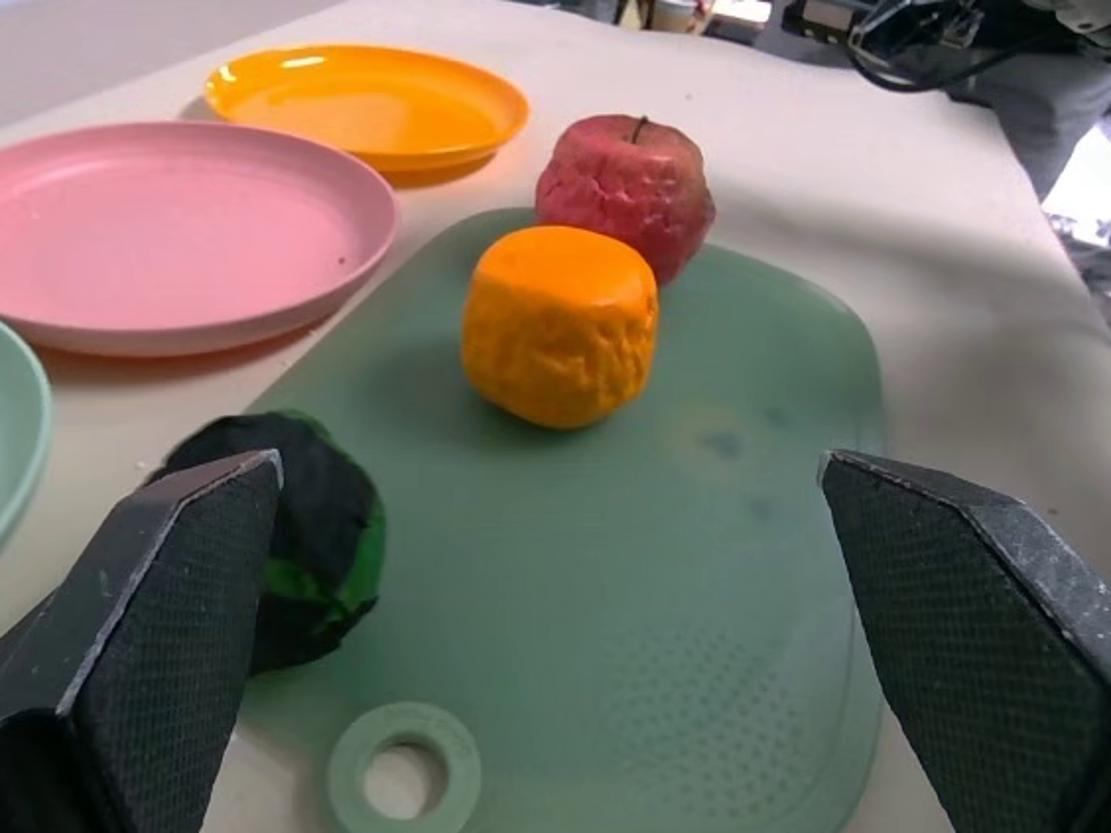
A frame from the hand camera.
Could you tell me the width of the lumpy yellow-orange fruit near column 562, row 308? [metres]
roughly 0.063 metres
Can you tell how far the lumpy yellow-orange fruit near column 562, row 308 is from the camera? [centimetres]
roughly 24.0 centimetres
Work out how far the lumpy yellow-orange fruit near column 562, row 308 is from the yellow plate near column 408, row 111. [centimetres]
roughly 31.6 centimetres
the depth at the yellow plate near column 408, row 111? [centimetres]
roughly 50.0 centimetres
